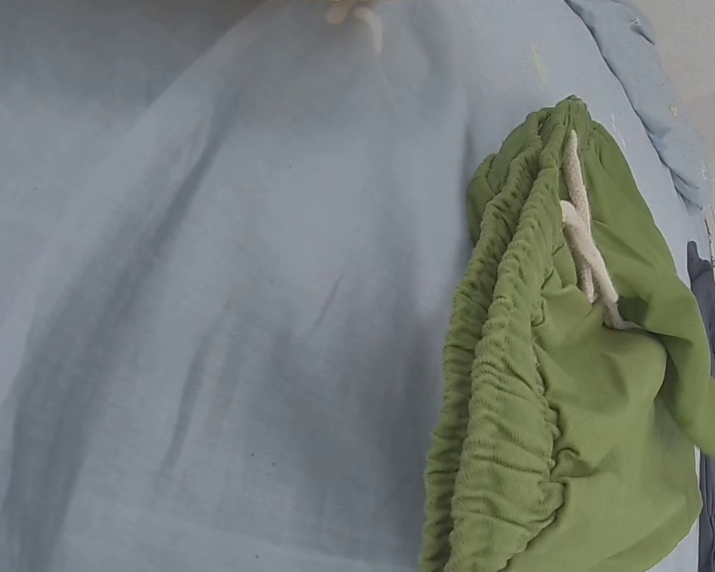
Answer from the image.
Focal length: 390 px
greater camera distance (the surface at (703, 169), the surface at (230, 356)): The surface at (703, 169)
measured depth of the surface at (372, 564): 9.6 centimeters
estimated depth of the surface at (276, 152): 12.3 centimeters
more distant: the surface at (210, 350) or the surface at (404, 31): The surface at (404, 31)
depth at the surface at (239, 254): 10.7 centimeters
